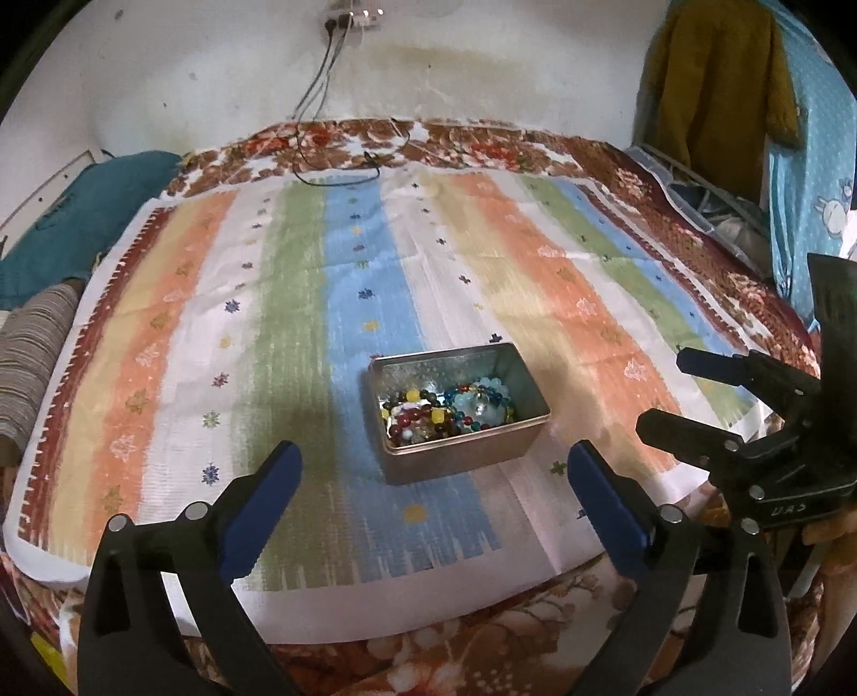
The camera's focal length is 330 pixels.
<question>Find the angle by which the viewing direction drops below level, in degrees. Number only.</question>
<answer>49</answer>
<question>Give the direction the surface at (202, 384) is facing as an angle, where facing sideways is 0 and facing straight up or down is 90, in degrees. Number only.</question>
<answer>90</answer>
